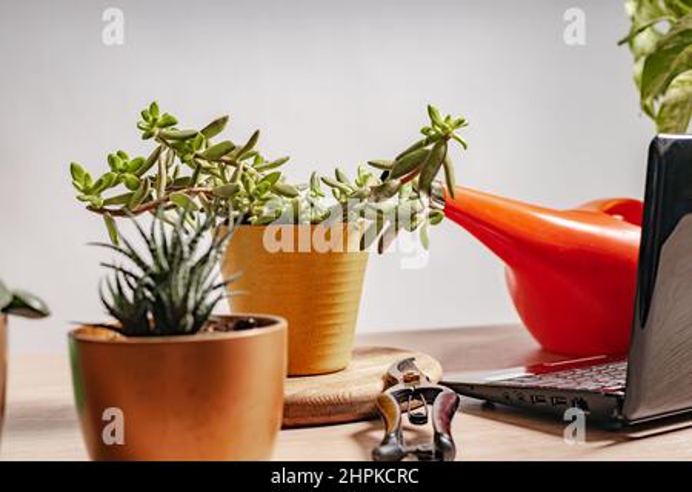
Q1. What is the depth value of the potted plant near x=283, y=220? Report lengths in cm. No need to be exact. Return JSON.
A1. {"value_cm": 108}

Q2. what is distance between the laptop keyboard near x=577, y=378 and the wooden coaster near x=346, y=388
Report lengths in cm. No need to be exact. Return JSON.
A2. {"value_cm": 18}

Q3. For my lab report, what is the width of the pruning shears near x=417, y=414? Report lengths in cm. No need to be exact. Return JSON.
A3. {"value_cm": 5}

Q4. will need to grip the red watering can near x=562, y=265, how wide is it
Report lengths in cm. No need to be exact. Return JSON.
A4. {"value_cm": 14}

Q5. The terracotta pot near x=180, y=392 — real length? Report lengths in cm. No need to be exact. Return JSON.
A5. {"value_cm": 12}

